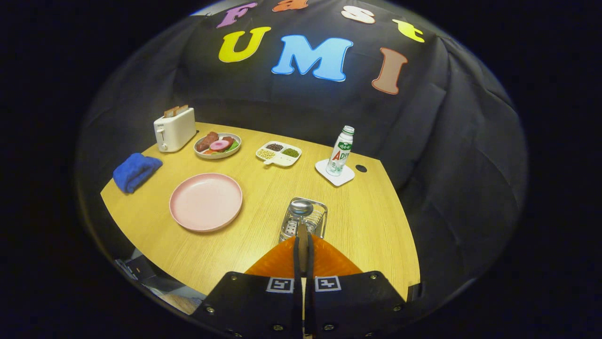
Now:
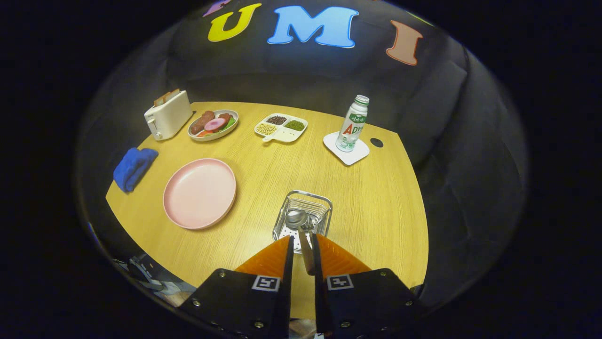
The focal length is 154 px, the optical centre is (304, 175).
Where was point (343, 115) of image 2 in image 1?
[332, 144]
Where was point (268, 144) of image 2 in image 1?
[268, 167]
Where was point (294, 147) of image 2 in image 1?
[291, 171]
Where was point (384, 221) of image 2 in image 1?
[371, 230]
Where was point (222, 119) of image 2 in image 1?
[226, 141]
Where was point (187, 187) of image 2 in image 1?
[193, 195]
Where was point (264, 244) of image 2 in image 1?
[266, 247]
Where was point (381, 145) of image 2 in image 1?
[365, 170]
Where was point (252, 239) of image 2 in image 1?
[256, 243]
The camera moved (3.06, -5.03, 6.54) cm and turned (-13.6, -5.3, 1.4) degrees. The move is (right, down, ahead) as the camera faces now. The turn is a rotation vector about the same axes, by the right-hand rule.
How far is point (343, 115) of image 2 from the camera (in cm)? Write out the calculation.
In image 1: (332, 144)
Lens distortion: too large to triangulate
Depth by eye ≈ 66.7 cm
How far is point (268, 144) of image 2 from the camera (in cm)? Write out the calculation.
In image 1: (268, 167)
Lens distortion: too large to triangulate
Depth by eye ≈ 48.4 cm
